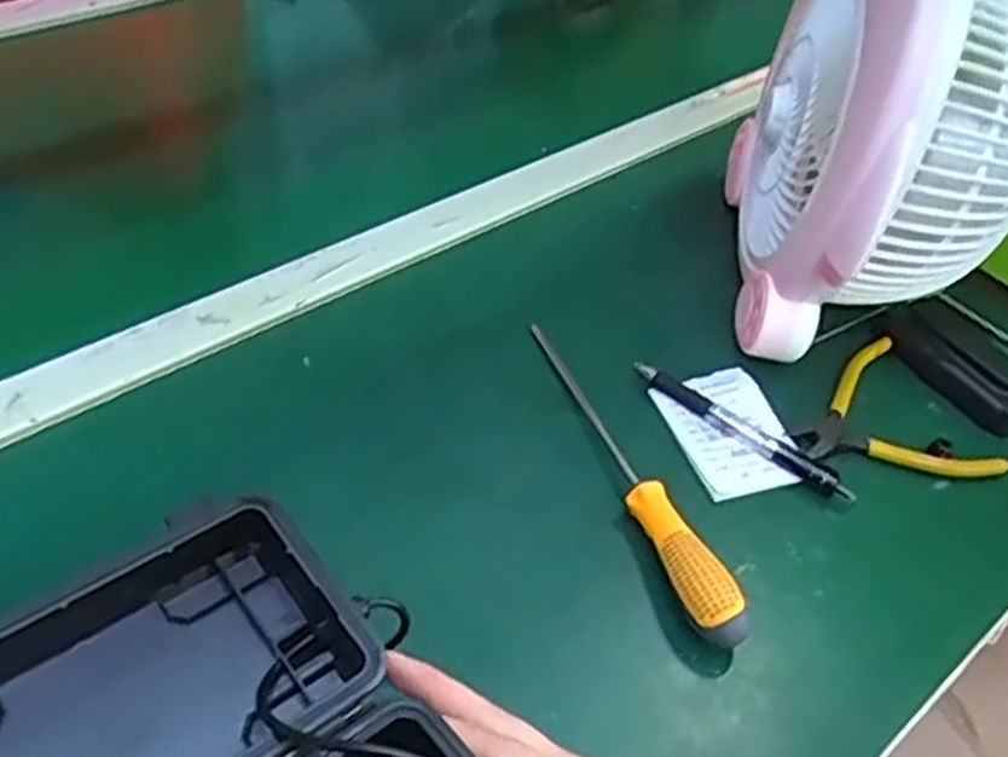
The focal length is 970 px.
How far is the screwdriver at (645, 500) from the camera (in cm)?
54.0
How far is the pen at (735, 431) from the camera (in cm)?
56.8
